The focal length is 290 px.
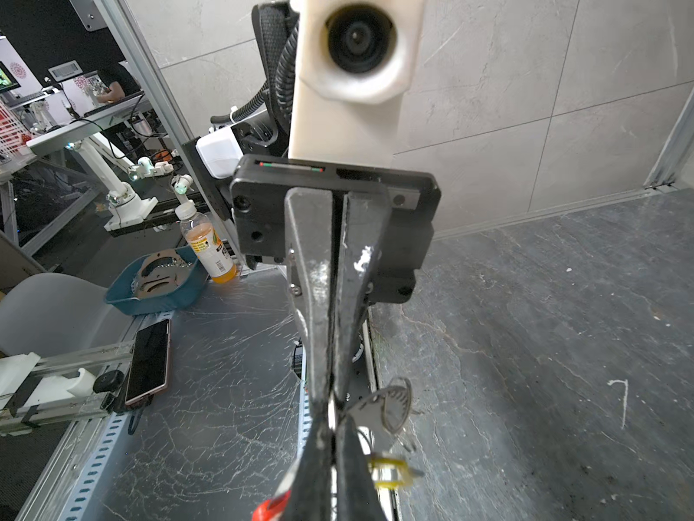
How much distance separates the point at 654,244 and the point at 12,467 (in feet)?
4.193

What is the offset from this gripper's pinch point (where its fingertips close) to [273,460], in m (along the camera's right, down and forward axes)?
(-0.104, 0.225, 0.330)

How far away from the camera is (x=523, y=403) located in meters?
0.421

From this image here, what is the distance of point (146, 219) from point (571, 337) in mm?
1283

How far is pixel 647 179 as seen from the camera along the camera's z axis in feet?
2.401

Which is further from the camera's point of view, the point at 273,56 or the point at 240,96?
the point at 240,96

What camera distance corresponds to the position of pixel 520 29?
0.526 metres

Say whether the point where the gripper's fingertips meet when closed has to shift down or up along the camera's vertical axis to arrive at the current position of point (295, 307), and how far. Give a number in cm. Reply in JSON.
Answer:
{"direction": "up", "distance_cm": 3.0}

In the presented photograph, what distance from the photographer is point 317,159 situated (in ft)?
0.493

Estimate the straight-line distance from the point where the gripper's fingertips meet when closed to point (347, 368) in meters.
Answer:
0.018

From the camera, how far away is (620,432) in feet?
1.245

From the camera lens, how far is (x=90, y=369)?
60.1 cm

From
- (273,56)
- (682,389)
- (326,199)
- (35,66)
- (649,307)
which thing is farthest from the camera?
(35,66)

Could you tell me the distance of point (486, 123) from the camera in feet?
2.038

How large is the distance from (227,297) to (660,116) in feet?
3.315

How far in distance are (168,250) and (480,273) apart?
75.9 centimetres

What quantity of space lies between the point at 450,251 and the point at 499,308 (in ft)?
0.542

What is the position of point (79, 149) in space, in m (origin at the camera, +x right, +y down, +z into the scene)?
(-0.889, -0.347, 0.930)

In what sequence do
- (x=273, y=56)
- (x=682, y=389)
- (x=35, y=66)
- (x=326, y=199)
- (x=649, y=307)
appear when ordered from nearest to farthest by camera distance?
(x=326, y=199), (x=273, y=56), (x=682, y=389), (x=649, y=307), (x=35, y=66)

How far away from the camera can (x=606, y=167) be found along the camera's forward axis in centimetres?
70.5

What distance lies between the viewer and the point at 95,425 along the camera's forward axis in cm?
52.0

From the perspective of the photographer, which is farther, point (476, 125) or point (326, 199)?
point (476, 125)

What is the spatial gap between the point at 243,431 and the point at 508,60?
30.20 inches

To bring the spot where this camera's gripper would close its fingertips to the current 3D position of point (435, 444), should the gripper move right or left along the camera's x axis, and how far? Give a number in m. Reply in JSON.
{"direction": "right", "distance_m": 0.125}

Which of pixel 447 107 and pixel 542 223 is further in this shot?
pixel 542 223

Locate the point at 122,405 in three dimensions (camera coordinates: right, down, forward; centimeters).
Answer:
(-40.9, 24.7, 51.4)

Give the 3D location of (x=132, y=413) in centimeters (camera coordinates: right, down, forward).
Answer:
(-39.3, 26.1, 51.7)
